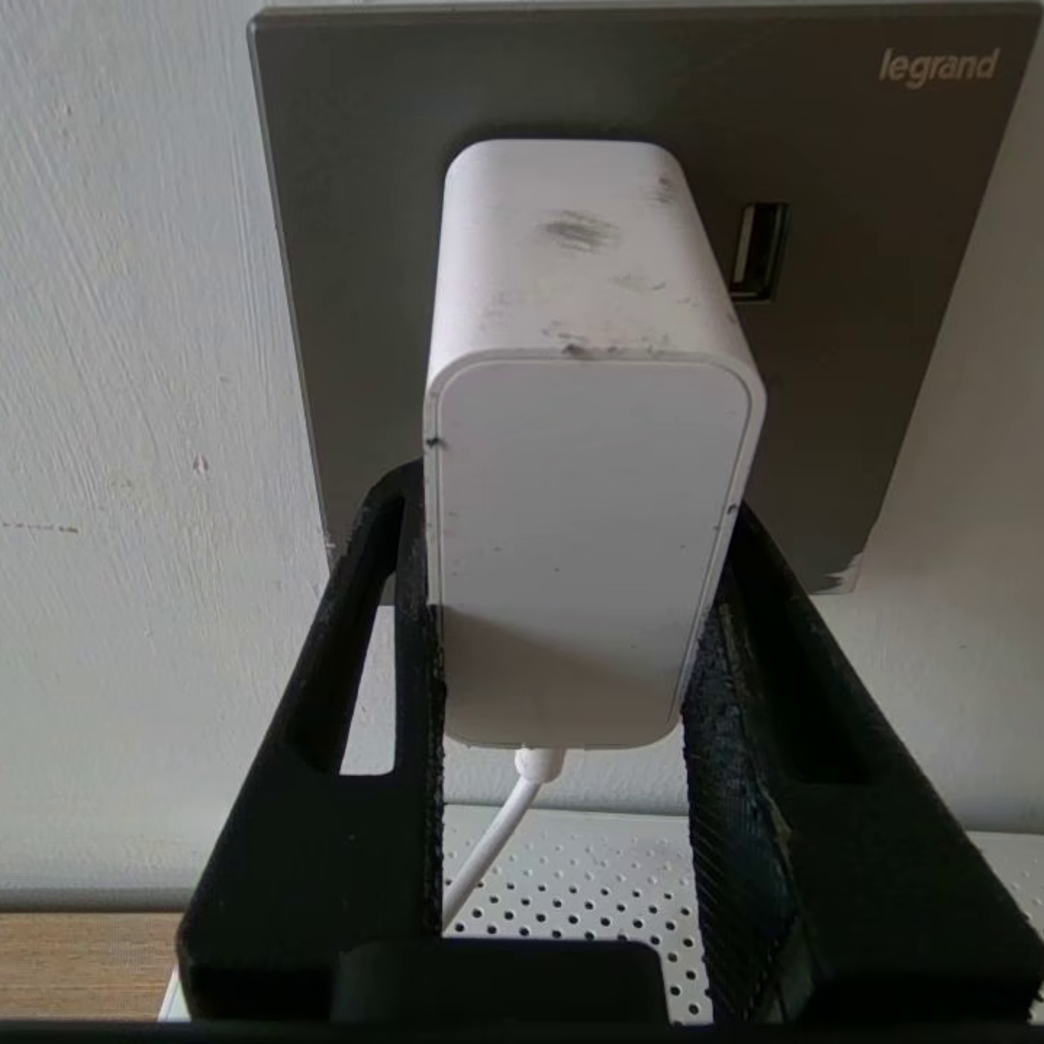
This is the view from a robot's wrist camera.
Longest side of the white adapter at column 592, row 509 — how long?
Approximately 2.9 inches.
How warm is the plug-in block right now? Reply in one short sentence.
I can't tell its temperature from a photo.
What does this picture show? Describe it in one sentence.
A black two-fingered gripper is positioned around a scuffed white power adapter at a dark grey Legrand wall plate, with a white cable hanging down over a white perforated surface.
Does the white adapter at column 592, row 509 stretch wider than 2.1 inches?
no
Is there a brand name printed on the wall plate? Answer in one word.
Yes
